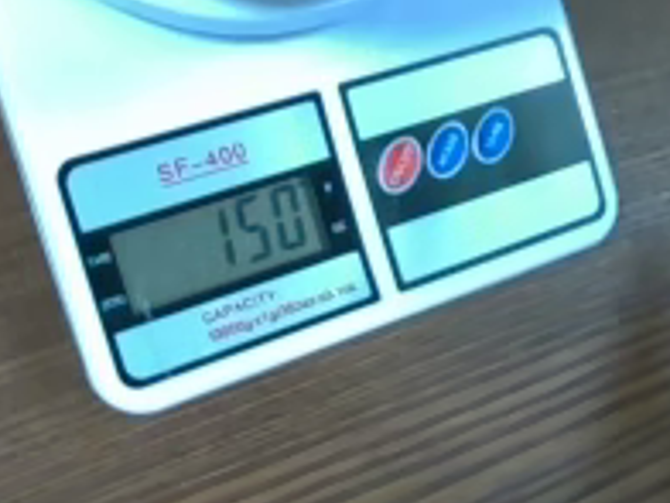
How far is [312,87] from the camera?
279 mm

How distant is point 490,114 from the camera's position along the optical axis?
0.296 metres

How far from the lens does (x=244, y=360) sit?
273 mm

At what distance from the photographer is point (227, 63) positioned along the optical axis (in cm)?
27.2

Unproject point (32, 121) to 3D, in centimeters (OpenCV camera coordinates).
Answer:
(-6.9, -3.0, 25.7)

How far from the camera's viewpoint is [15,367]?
27.0 cm

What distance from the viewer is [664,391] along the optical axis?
1.056 feet

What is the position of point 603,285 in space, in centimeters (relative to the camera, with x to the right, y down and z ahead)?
(7.9, 1.0, 32.0)

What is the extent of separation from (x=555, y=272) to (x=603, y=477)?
0.059m

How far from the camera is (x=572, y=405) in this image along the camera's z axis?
31.2 cm

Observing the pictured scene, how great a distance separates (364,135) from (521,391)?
0.085 meters

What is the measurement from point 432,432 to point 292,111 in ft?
0.307

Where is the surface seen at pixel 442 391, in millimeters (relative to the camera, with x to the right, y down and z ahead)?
(30, 38, 301)

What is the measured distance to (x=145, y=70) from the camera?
26.6cm

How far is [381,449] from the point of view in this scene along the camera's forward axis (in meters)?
0.294
